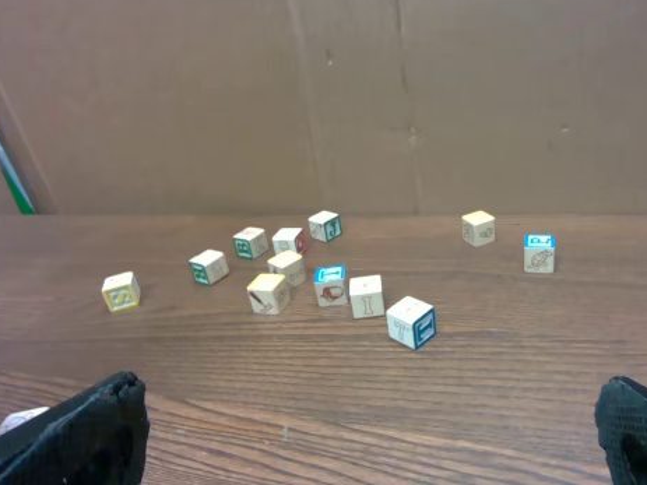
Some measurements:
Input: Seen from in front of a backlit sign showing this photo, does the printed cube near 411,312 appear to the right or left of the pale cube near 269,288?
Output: right
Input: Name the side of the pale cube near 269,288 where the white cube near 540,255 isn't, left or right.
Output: left
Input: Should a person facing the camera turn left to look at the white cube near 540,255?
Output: yes
